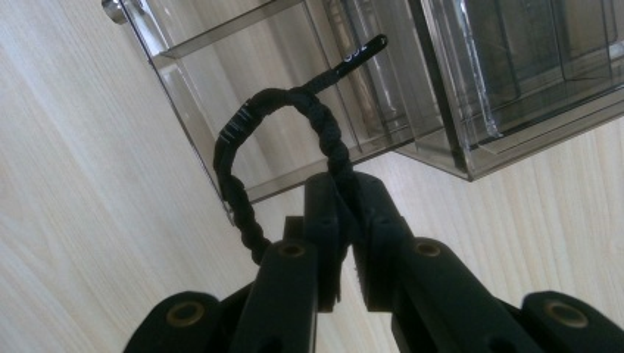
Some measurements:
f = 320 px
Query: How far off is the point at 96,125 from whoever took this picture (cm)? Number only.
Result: 17.9
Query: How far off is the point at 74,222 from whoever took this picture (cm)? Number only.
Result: 19.2
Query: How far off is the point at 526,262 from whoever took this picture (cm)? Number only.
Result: 24.6
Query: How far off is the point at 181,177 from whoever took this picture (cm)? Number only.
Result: 19.3
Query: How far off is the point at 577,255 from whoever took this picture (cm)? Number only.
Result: 25.1
